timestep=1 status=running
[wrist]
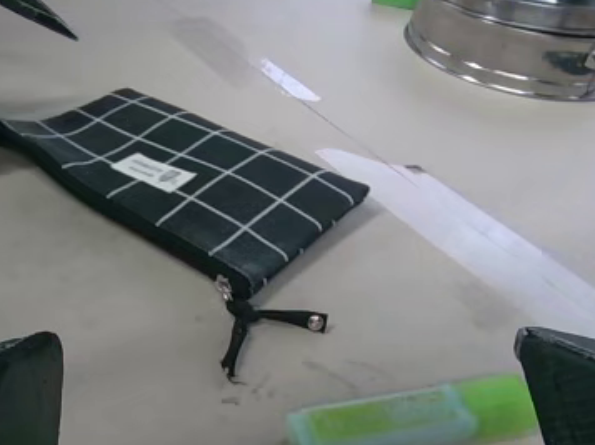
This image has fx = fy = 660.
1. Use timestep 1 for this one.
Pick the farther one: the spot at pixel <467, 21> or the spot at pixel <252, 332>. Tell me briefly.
The spot at pixel <467, 21>, by depth.
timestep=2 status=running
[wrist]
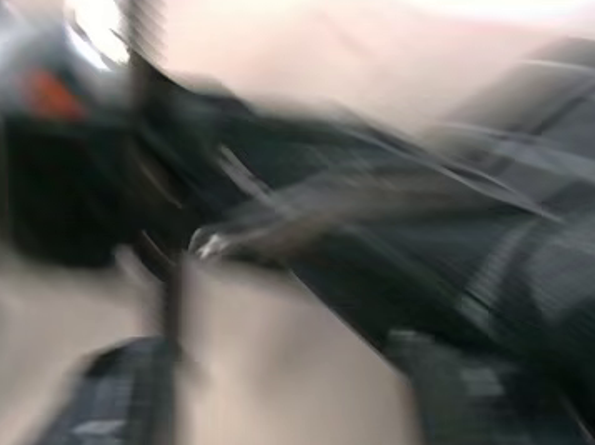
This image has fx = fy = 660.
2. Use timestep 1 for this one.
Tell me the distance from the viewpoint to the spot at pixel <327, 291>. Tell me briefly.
Roughly 33.0 centimeters.
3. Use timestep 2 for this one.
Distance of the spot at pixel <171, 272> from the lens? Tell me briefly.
About 12.6 centimeters from the camera.
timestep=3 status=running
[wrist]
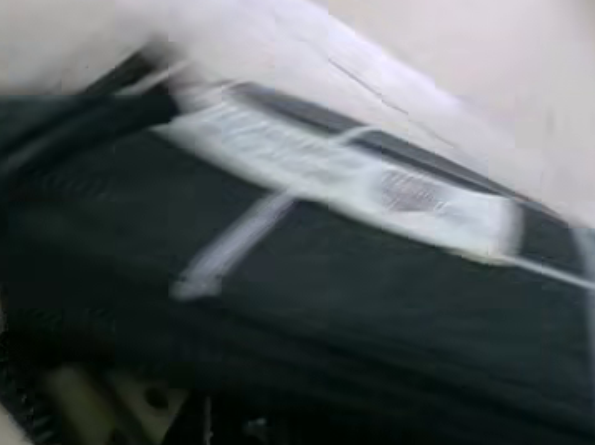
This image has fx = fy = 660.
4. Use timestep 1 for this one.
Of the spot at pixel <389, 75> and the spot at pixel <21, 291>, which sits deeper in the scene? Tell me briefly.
The spot at pixel <389, 75> is farther.
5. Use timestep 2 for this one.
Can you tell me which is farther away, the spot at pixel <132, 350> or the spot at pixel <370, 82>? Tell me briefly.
Probably the spot at pixel <370, 82>.
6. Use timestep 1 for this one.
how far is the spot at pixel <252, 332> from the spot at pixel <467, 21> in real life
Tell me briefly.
approx 39.0 centimeters
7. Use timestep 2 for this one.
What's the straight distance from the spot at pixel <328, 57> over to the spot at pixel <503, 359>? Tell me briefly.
About 18.5 centimeters apart.
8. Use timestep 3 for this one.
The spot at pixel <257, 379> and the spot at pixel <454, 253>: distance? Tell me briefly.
roughly 3.3 centimeters
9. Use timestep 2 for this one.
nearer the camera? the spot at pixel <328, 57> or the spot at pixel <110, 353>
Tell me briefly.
The spot at pixel <110, 353> is nearer.
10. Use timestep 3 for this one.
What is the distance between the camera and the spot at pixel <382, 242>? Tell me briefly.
8.4 centimeters from the camera.
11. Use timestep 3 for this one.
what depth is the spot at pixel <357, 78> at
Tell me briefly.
22.3 centimeters.
